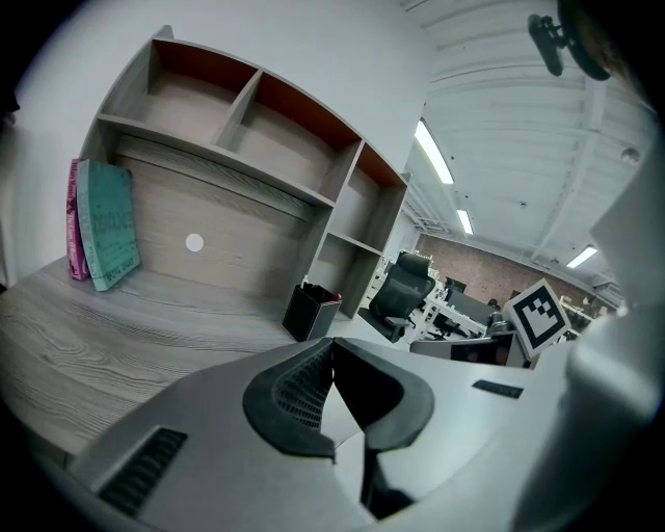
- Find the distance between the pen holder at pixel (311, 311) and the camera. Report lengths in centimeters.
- Roughly 33.1 cm
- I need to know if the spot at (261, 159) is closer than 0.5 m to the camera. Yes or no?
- Yes
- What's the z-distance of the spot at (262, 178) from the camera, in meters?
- Roughly 0.334 m
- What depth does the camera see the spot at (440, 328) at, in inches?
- Roughly 98.7 in
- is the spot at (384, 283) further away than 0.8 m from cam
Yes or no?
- Yes
